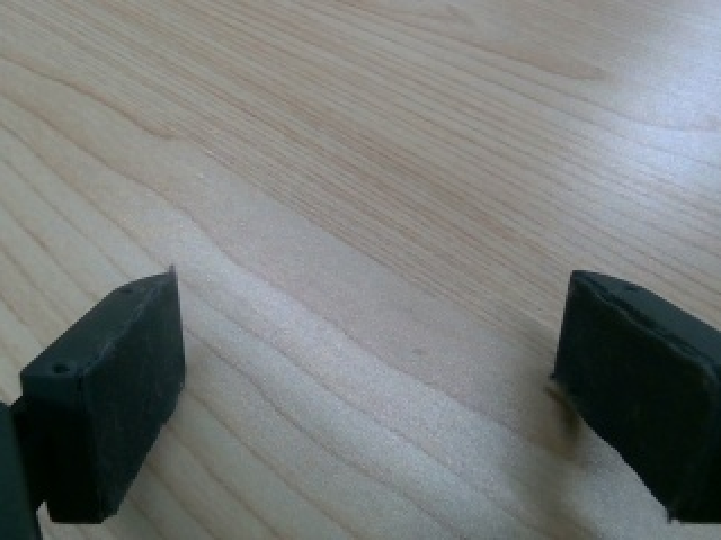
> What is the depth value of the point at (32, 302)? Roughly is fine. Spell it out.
One hundred six millimetres.
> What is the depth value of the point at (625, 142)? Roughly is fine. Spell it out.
One hundred thirty-eight millimetres.
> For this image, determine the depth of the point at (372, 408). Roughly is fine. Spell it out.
Ninety-nine millimetres.
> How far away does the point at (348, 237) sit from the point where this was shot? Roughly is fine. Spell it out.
One hundred nineteen millimetres.
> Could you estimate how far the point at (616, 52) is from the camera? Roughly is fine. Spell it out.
One hundred fifty-six millimetres.
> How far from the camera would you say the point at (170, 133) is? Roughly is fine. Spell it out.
One hundred thirty-three millimetres.
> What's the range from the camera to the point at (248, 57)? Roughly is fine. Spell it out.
One hundred forty-nine millimetres.
